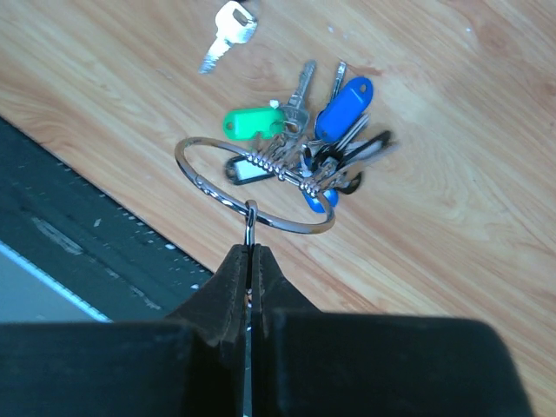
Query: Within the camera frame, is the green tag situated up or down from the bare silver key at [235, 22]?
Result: down
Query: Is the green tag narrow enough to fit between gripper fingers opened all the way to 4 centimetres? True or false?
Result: true
